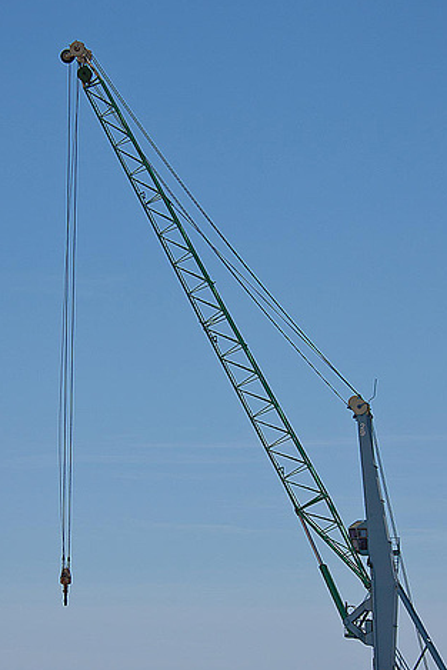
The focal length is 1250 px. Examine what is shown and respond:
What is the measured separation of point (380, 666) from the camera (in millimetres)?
71104

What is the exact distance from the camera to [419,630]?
71.3 meters

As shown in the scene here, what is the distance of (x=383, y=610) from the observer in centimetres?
7129

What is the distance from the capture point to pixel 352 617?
7333 cm

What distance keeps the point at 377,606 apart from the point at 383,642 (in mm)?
2031

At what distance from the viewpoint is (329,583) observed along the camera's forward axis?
248ft

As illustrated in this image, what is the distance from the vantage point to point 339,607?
245 feet

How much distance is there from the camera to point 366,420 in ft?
242

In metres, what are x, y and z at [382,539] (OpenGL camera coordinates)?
(9.09, -11.71, -71.74)

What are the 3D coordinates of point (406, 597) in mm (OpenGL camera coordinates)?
(10519, -15124, -71927)

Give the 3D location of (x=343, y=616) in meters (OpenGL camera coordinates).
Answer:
(7.12, -16.70, -74.14)

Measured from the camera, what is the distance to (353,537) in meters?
72.9

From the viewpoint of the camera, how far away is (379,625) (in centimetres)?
7152
